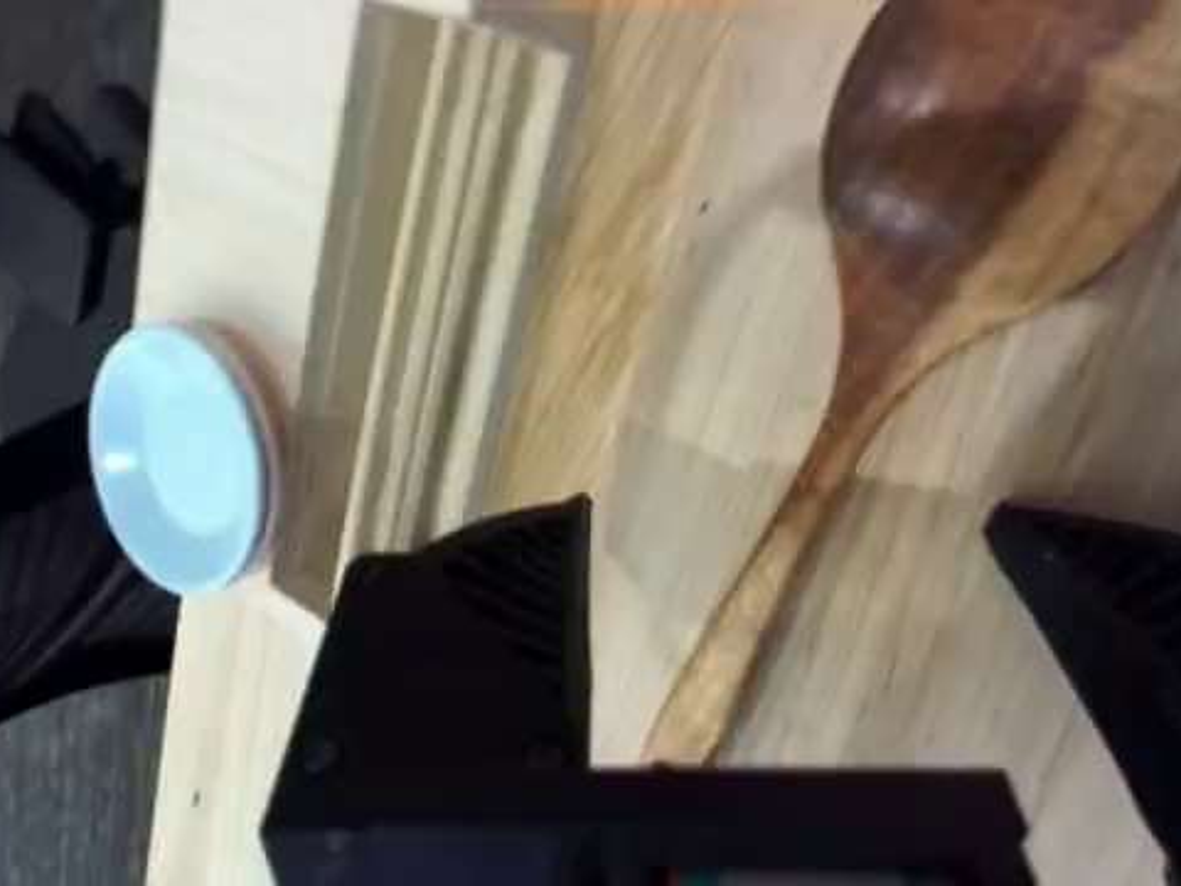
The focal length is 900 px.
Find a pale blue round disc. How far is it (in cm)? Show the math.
Location: (178, 458)
Endpoints: (139, 328), (216, 590)
Apparent span = √((216 - 139)² + (590 - 328)²) = 273 px
Physical span ≈ 7.8 cm
Distance = focal length · physical span / apparent span = 900 · 7.8 / 273 = 25.7 cm
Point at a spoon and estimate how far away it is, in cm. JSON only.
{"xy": [970, 148], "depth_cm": 18.7}
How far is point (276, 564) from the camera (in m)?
0.269
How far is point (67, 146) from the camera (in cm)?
69.4
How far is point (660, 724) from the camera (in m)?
0.256
